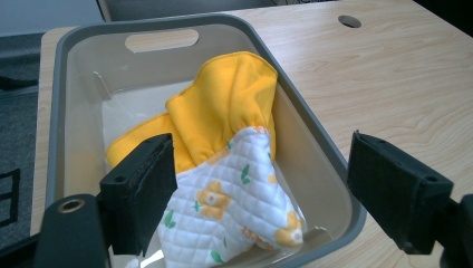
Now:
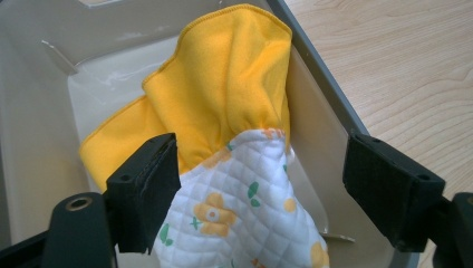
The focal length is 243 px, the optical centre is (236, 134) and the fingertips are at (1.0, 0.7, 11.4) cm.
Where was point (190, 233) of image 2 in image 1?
[191, 215]
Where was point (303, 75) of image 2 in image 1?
[287, 105]
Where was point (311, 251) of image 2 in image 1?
[287, 216]
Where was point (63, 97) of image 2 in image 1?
[97, 114]
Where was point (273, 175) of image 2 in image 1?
[260, 157]
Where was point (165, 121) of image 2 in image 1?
[180, 129]
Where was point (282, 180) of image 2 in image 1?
[267, 161]
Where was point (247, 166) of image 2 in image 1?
[241, 156]
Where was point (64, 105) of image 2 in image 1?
[98, 119]
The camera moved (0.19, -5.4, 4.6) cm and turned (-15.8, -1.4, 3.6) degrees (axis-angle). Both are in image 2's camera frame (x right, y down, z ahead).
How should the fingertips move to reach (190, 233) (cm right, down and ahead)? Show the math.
Same point in image 1: (191, 215)
Lens distortion: small
With the camera's turn undone = (191, 215) rotated by (15.8, 1.4, -3.6) degrees = (202, 147)
Disparity in y = 147 - 233 = -86 px
Pixels from centre = 147 - 134 = 13 px
Depth = (focal length · move down - pixels from centre · move ahead) / disparity = (243 · (-5.4) - 13 · 4.6) / (-86) = (-1312.2 - 59.8) / (-86) = -1372 / (-86) = 16.0 cm
Right of the camera ≈ -3.1 cm
Down from the camera ≈ 6.6 cm
Offset = (right, down, depth) - fingertips = (-3.1, 6.6, 16.0) - (1.0, 0.7, 11.4) = (-4.1, 5.9, 4.6) cm
Would the fingertips close on that exact spot? no
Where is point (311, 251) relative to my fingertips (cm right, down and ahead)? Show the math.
Same point in image 1: (287, 216)
Lens distortion: small
With the camera's turn undone = (287, 216) rotated by (15.8, 1.4, -3.6) degrees = (293, 143)
Disparity in y = 143 - 251 = -108 px
Pixels from centre = 143 - 134 = 9 px
Depth = (focal length · move down - pixels from centre · move ahead) / disparity = (243 · (-5.4) - 9 · 4.6) / (-108) = (-1312.2 - 41.4) / (-108) = -1353.6 / (-108) = 12.5 cm
Right of the camera = (x - centre x) · depth / focal length = (311 - 236) · 12.5 / 243 = 3.9 cm
Down from the camera = (y - centre y) · depth / focal length = (251 - 134) · 12.5 / 243 = 6.0 cm
Offset = (right, down, depth) - fingertips = (3.9, 6.0, 12.5) - (1.0, 0.7, 11.4) = (2.9, 5.3, 1.1) cm
Would the fingertips close on that exact spot? no
